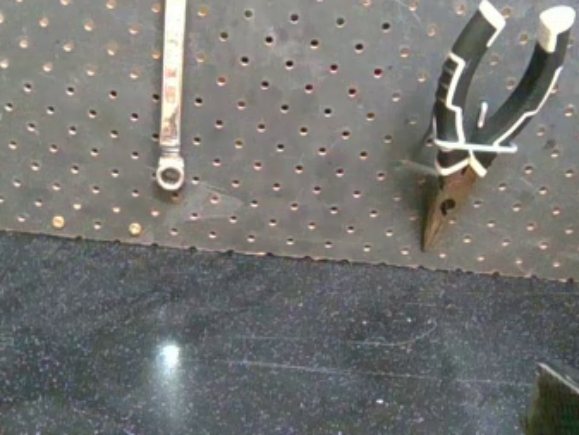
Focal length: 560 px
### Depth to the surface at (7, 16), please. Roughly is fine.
305 millimetres

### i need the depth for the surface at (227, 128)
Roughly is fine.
342 millimetres

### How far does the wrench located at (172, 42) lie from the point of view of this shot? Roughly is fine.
309 millimetres

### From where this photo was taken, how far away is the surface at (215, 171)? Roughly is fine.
356 millimetres

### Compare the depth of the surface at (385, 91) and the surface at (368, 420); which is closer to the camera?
The surface at (368, 420)

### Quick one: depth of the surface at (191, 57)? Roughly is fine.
321 millimetres

